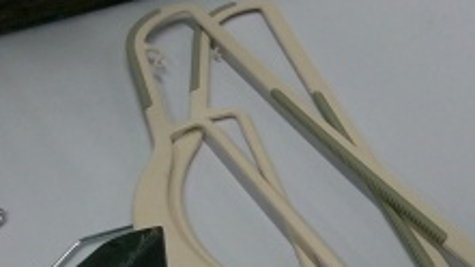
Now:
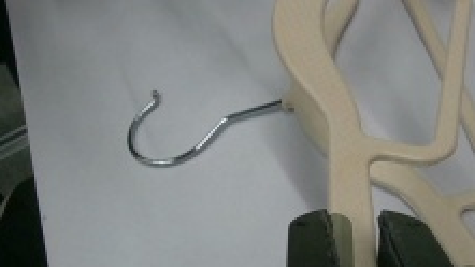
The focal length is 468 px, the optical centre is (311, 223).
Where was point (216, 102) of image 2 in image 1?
[68, 224]
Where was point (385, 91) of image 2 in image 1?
[231, 219]
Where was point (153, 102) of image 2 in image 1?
out of view
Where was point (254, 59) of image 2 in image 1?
[109, 181]
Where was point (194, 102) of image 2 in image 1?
[45, 223]
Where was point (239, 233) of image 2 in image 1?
out of view
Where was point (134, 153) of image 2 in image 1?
out of view
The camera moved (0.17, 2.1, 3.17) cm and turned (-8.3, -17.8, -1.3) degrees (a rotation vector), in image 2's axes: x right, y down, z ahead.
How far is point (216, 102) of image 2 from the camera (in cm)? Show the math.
Match in image 1: (68, 224)
Lens distortion: small
Without the rotation = (68, 224) rotated by (8.3, 17.8, 1.3) degrees = (231, 155)
Shift in y = 155 - 102 = 53 px
Pixels from centre = 155 - 223 = -68 px
Depth = (focal length · move down - pixels from centre · move ahead) / shift = (468 · 2.1 - (-68) · 3.17) / 53 = (982.8 - (-215.56)) / 53 = 1198.36 / 53 = 22.6 cm
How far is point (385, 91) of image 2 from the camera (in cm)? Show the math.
Match in image 1: (231, 219)
Lens distortion: small
Without the rotation = (231, 219) rotated by (8.3, 17.8, 1.3) degrees = (379, 150)
Shift in y = 150 - 91 = 59 px
Pixels from centre = 150 - 223 = -73 px
Depth = (focal length · move down - pixels from centre · move ahead) / shift = (468 · 2.1 - (-73) · 3.17) / 59 = (982.8 - (-231.41)) / 59 = 1214.21 / 59 = 20.6 cm
